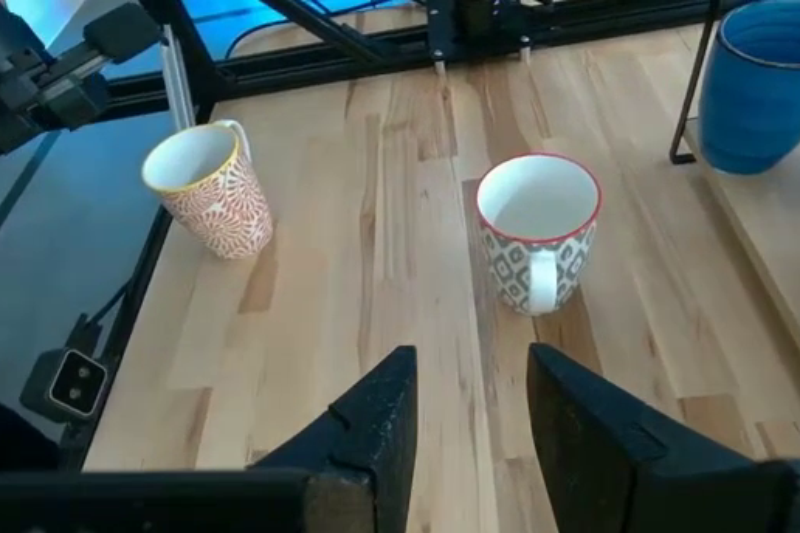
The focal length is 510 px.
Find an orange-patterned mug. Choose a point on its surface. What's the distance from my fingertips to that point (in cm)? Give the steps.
Where the fingertips would meet: pixel (475, 365), depth ≈ 10.9 cm
Orange-patterned mug: pixel (216, 157), depth ≈ 45.5 cm
Forward = object depth - fingertip depth = 45.5 - 10.9 = 34.6 cm
Right of the fingertips ≈ -20.1 cm
Down from the fingertips ≈ -13.0 cm
Straight-line distance = √(forward² + right² + down²) = √(34.6² + (-20.1)² + (-13.0)²) = 42.1 cm
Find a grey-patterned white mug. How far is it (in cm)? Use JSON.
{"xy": [538, 196], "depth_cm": 37.5}
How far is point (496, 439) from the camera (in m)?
0.352
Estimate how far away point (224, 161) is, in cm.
45.4
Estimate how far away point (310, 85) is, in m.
0.662
